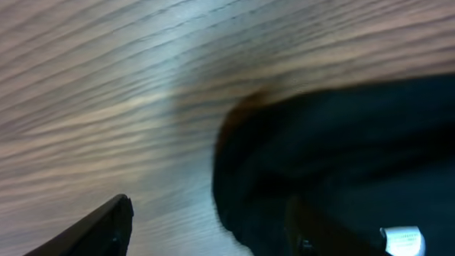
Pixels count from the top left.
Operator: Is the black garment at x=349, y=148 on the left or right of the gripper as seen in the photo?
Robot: My answer: right.
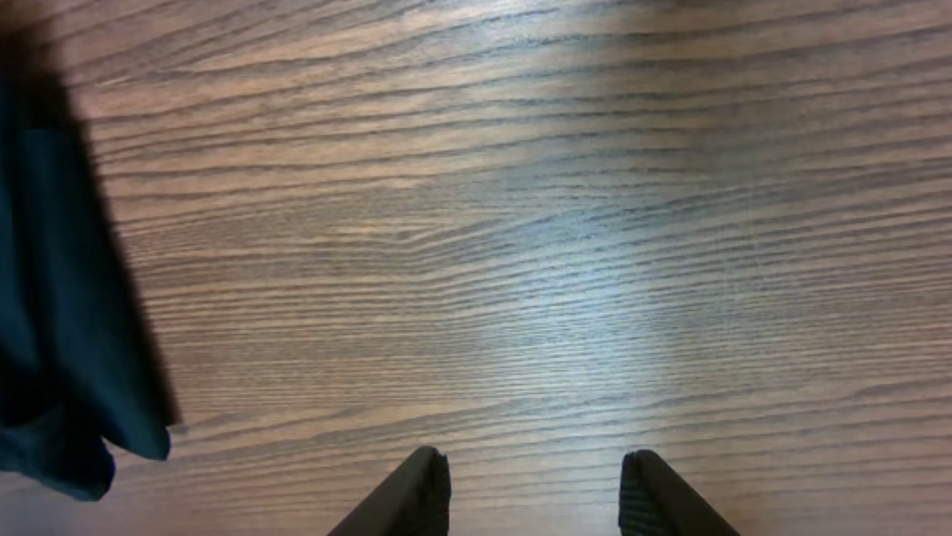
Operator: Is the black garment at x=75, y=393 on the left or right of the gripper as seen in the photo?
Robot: My answer: left.
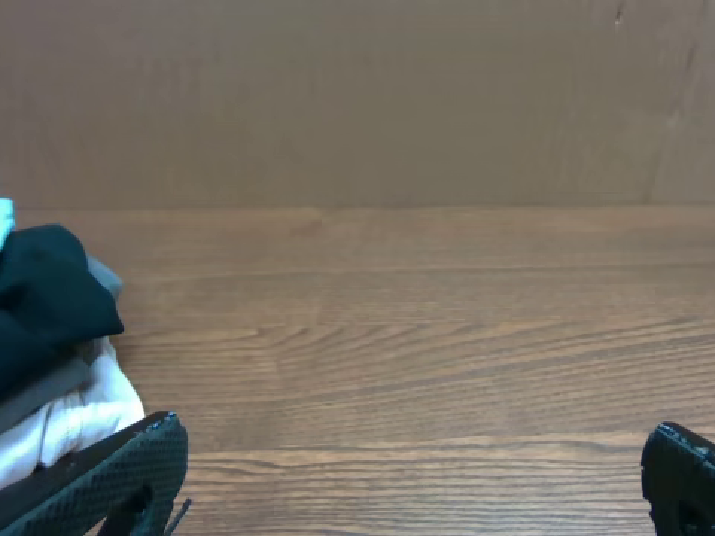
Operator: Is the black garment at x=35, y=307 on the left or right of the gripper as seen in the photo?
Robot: My answer: left.
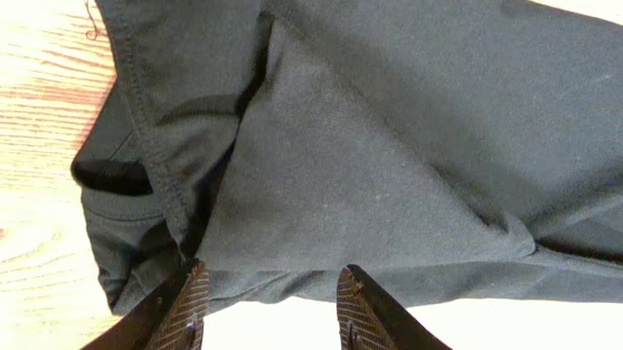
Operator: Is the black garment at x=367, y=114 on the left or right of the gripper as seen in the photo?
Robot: My answer: right.
